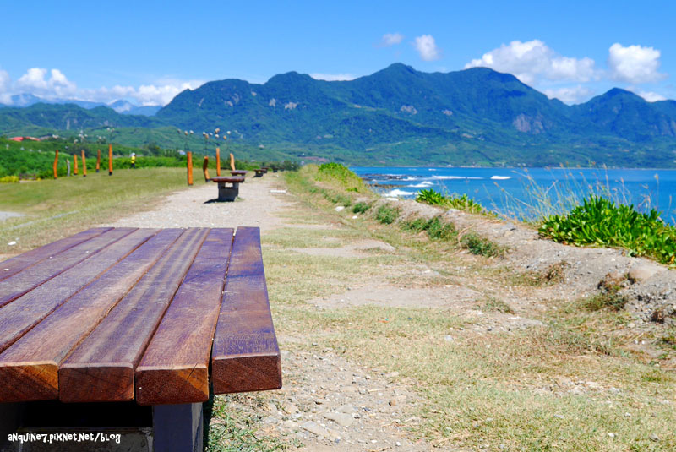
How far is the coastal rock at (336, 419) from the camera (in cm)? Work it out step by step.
Edge pixels: (323, 416), (353, 420)
Physical span ≈ 15.8 cm
Span in pixels = √((353 - 323)² + (420 - 416)²) = 30 px
Focal length ≈ 540 px
Depth = focal length × physical span / span in pixels = 540 × 15.8 / 30 = 284.4 cm
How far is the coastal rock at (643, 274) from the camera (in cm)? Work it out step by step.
Edge pixels: (627, 278), (662, 267)
Physical span ≈ 33.8 cm
Span in pixels = √((662 - 627)² + (278 - 267)²) = 37 px
Depth = focal length × physical span / span in pixels = 540 × 33.8 / 37 = 493.3 cm
